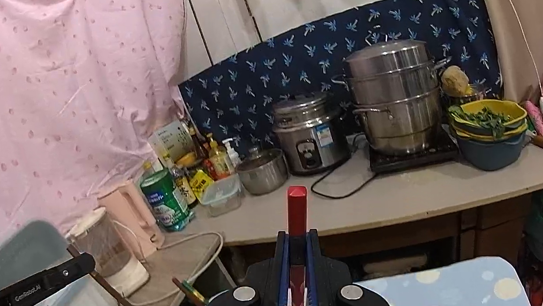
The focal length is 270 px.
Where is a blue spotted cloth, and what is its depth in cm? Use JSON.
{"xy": [229, 100], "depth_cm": 124.0}
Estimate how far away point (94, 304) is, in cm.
40.5
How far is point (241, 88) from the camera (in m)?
1.19
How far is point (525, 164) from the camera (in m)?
0.58
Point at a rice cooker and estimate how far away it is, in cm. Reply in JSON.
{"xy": [307, 128], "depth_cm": 90.6}
